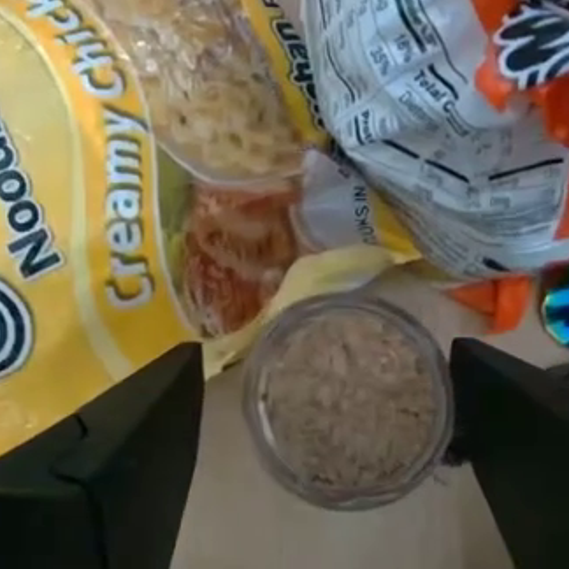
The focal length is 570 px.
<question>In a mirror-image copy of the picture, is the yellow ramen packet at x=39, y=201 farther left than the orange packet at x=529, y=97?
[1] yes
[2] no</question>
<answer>2</answer>
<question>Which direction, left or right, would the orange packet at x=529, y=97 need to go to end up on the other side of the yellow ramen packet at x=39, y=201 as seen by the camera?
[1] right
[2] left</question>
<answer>2</answer>
